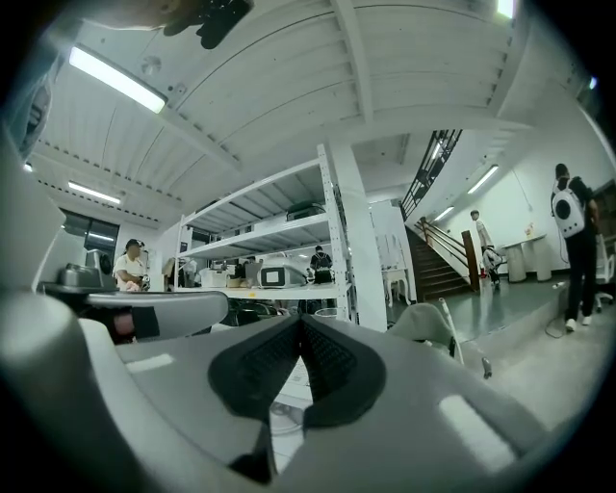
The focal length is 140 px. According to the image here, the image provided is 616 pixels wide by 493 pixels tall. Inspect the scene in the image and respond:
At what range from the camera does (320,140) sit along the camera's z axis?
1.599 m

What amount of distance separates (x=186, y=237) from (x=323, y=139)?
5128mm

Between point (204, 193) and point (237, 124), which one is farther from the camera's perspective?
point (204, 193)

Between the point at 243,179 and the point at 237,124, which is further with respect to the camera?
the point at 243,179

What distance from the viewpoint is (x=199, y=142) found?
1.328 m

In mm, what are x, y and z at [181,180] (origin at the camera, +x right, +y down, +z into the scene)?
(-2247, -1145, 2043)

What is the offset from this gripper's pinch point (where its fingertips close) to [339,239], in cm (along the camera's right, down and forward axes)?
(18.5, -7.5, 63.7)

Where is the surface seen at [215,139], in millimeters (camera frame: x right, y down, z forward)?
(-1180, -1371, 1482)

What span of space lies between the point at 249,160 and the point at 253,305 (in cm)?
204.0

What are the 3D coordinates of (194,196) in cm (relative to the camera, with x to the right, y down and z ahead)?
(-236.1, -99.9, 259.9)

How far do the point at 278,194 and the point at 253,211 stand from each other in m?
0.435

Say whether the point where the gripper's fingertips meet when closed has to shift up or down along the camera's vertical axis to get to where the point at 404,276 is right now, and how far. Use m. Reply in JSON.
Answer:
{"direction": "down", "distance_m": 0.611}

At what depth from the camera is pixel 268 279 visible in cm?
107.3

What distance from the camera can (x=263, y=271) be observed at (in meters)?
1.110

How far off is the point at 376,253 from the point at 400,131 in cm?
154.0

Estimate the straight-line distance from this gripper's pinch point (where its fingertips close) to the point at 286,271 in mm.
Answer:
934

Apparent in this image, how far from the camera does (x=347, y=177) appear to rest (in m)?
1.255

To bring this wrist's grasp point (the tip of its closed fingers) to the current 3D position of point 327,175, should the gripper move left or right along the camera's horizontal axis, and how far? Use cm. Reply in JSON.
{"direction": "right", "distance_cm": 14.7}

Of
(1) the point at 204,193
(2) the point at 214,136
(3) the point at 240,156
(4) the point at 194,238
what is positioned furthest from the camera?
(4) the point at 194,238

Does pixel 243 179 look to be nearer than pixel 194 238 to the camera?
Yes

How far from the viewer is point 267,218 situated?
1.724 metres

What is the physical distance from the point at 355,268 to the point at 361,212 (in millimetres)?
462

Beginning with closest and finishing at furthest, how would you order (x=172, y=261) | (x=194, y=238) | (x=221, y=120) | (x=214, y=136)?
1. (x=221, y=120)
2. (x=214, y=136)
3. (x=172, y=261)
4. (x=194, y=238)

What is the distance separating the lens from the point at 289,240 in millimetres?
1263

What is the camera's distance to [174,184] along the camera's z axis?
207.5 centimetres

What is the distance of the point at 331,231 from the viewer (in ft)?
2.522

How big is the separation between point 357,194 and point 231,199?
1.115 m
